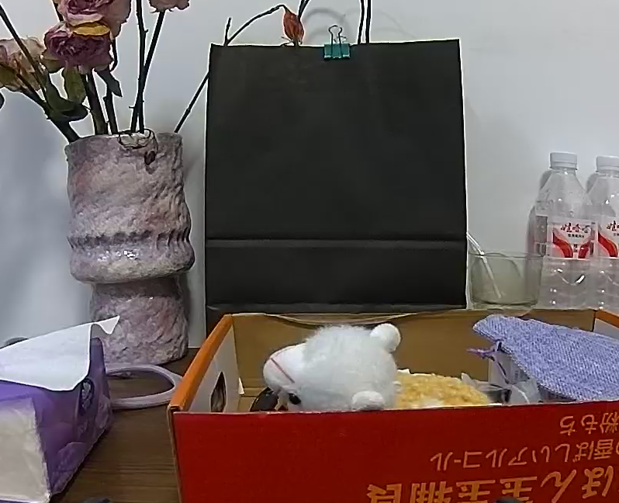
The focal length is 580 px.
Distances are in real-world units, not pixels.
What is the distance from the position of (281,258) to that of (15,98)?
1.420 ft

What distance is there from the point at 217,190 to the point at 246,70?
12.7 centimetres

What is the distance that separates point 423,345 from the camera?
0.48 metres

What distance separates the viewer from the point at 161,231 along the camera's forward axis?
0.57 m

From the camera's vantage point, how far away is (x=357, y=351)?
0.855 ft

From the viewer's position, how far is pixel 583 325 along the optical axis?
0.48m

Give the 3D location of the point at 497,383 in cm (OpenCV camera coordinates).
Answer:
(12.7, 8.5, 36.9)

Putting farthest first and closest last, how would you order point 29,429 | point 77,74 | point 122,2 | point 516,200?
point 516,200
point 77,74
point 122,2
point 29,429

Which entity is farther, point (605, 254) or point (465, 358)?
point (605, 254)

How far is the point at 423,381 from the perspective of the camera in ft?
1.03

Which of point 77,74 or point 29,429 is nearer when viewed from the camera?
point 29,429

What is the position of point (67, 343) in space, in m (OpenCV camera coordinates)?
(-0.155, 0.054, 0.345)

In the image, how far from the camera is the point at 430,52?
54.6 cm

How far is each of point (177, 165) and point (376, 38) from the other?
0.912ft

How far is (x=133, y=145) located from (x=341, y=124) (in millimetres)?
203

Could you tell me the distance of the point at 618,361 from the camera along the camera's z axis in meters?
0.32

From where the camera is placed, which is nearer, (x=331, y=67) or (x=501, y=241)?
(x=331, y=67)

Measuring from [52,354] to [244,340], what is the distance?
174 mm

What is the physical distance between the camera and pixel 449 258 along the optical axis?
0.56 m

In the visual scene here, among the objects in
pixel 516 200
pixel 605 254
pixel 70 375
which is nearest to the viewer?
pixel 70 375

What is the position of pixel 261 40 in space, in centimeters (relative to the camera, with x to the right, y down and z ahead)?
(-5.3, -24.1, 62.8)

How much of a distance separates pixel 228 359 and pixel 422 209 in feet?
0.80

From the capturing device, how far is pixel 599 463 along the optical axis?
0.826ft
